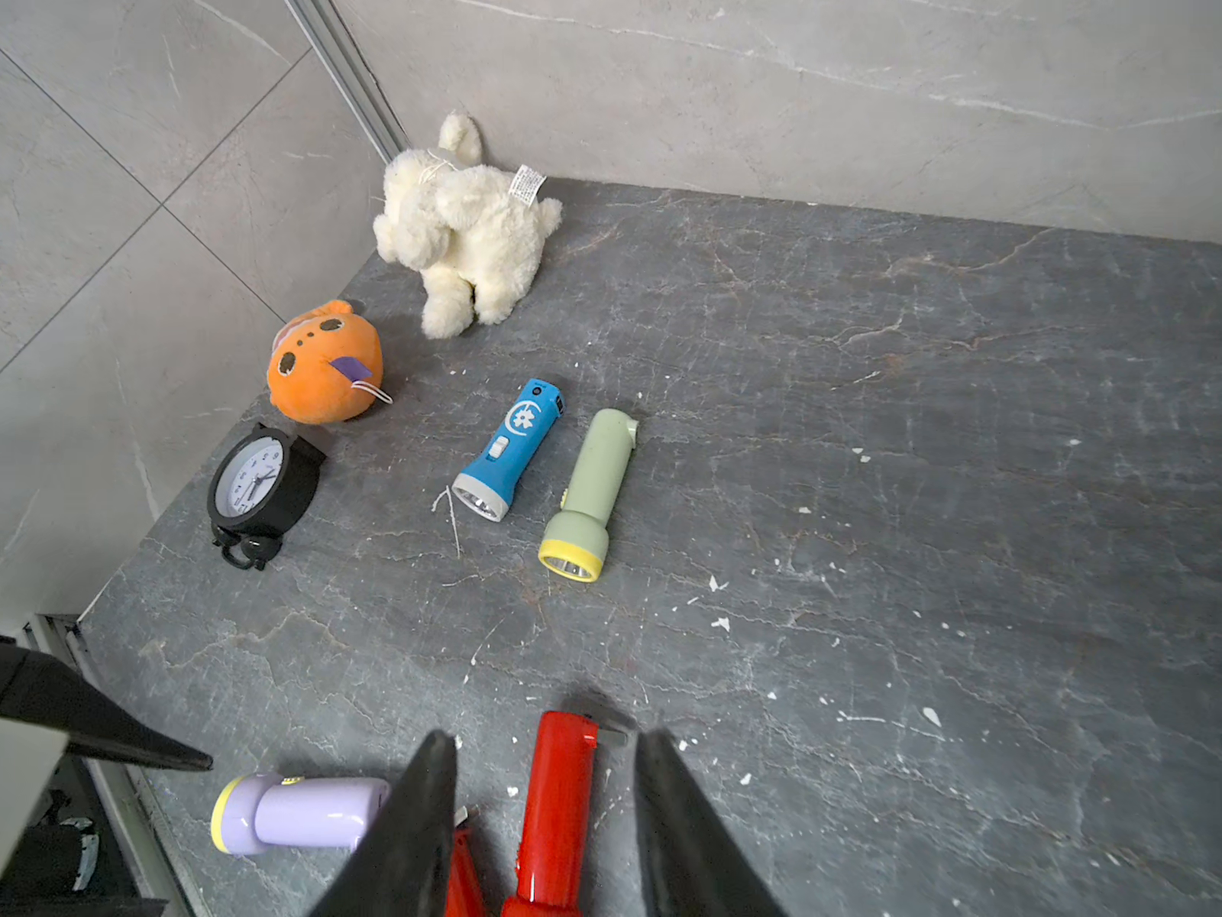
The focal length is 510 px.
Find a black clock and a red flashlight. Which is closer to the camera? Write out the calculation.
Black clock: at (261, 482), depth ~ 51.3 cm
Red flashlight: at (554, 801), depth ~ 29.1 cm
Comparison: 29.1 < 51.3
Answer: red flashlight
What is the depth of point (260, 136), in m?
0.629
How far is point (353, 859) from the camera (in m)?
0.064
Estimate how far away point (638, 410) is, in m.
0.422
